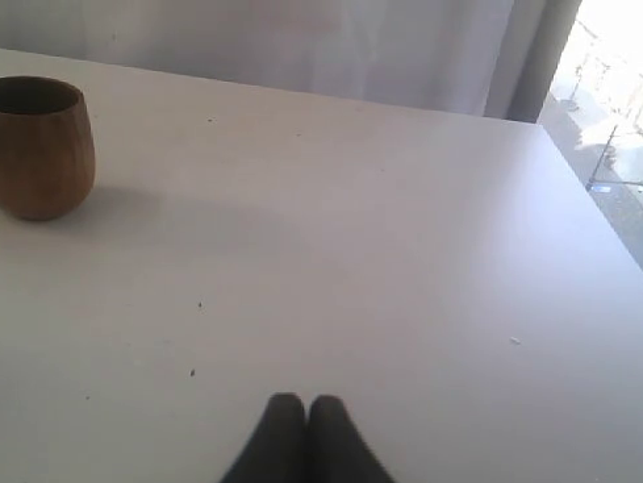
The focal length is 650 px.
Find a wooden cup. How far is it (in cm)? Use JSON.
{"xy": [30, 125], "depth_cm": 39.2}
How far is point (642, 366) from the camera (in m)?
0.40
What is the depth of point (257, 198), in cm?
50.9
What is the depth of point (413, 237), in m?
0.49
